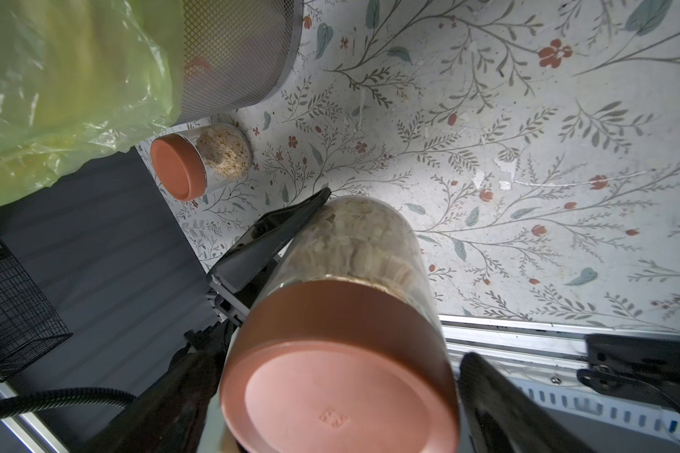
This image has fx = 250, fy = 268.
Which lateral direction decreases the gripper's distance from the lid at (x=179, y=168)? Answer: Left
To line up with the jar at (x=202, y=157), should the gripper head left or head right? Answer: Left
Is a 0.4 meters forward movement of the gripper going to undershoot the lid with the fingertips? Answer: Nope
